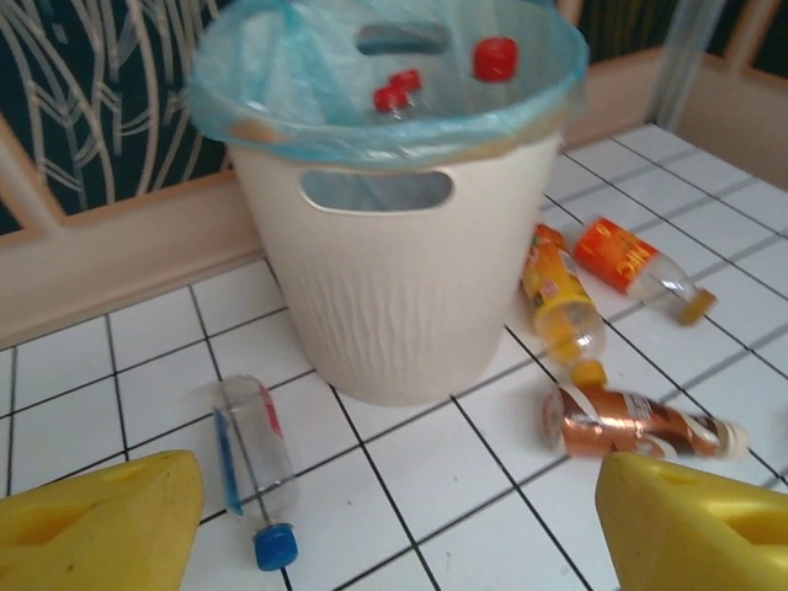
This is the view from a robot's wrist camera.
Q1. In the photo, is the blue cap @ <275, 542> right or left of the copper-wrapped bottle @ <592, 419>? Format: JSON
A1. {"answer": "left"}

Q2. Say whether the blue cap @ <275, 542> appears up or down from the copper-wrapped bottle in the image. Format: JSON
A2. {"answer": "down"}

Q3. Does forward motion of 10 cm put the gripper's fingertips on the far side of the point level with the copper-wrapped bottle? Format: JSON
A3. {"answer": false}

